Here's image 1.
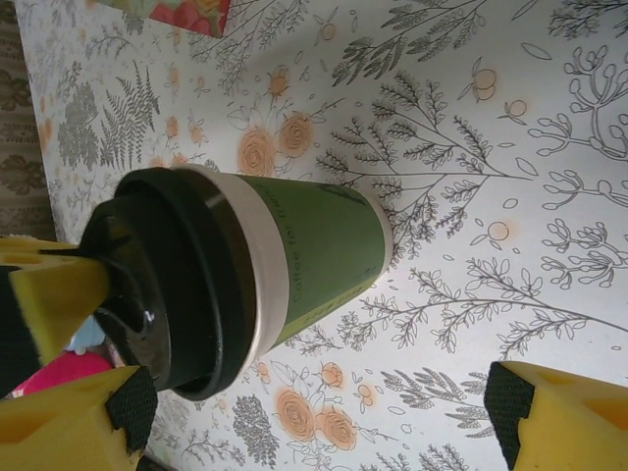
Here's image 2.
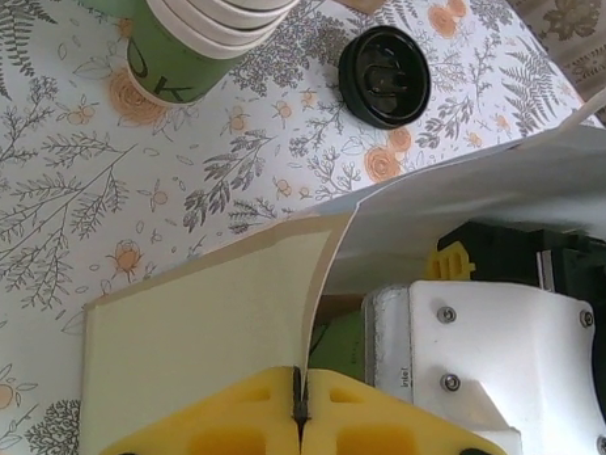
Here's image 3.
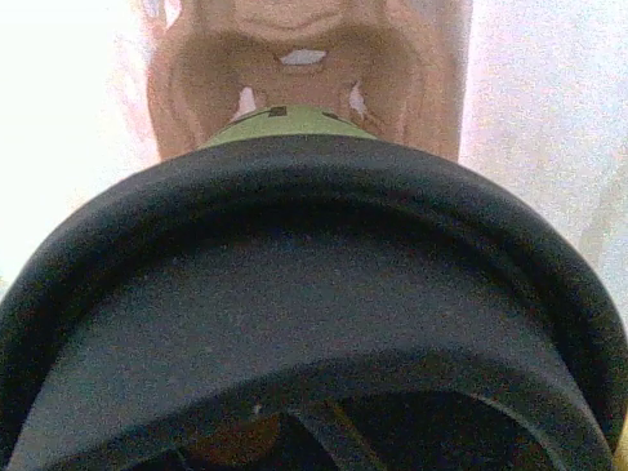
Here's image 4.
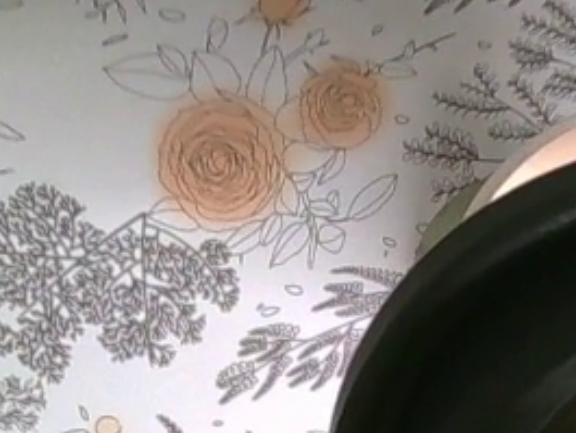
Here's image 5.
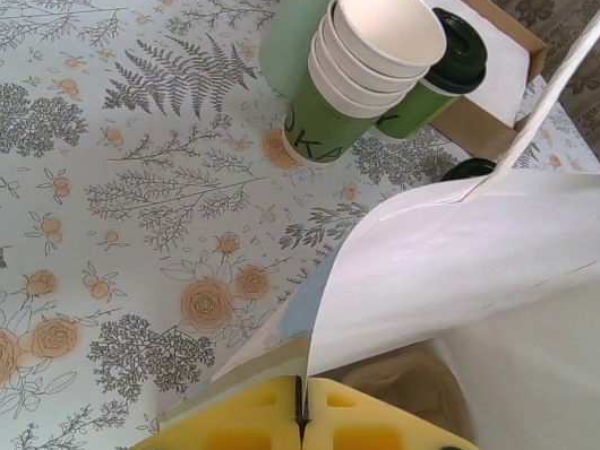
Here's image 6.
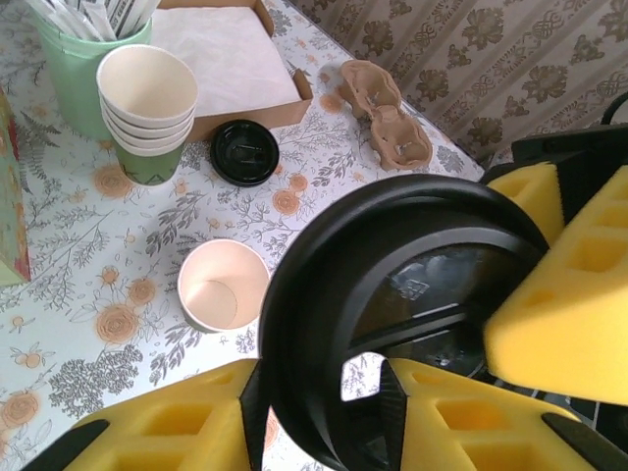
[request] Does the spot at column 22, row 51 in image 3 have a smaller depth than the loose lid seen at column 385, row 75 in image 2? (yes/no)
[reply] Yes
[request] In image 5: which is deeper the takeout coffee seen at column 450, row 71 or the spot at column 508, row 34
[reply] spot at column 508, row 34
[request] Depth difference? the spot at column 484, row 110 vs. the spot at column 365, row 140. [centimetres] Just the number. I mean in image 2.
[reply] 9.9
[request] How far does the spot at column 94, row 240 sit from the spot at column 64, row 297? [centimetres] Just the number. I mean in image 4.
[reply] 2.0
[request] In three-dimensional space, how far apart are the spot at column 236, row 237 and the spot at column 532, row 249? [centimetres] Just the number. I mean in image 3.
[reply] 3.7
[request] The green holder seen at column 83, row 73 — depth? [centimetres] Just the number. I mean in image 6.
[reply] 37.8
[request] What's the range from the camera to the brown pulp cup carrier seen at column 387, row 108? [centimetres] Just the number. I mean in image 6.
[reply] 63.5
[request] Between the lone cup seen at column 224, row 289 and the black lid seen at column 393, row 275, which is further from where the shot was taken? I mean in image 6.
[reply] lone cup
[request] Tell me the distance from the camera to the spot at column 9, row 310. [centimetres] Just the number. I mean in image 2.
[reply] 29.3
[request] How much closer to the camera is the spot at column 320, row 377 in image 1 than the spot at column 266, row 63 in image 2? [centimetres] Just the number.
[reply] 16.3
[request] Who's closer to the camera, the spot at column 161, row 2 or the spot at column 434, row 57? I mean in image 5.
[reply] spot at column 434, row 57
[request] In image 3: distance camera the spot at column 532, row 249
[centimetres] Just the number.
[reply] 6.4
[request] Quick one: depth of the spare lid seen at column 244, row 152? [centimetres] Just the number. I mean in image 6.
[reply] 52.5
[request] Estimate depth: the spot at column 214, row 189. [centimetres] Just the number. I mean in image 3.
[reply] 6.0
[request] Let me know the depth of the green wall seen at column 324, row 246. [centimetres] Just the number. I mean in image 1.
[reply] 15.5
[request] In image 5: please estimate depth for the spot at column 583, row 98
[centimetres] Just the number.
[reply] 70.5
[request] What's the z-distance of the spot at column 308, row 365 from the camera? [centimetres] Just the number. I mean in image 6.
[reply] 8.5
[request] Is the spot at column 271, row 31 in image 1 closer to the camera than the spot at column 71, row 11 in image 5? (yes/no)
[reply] Yes
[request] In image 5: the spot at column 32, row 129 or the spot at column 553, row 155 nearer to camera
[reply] spot at column 32, row 129
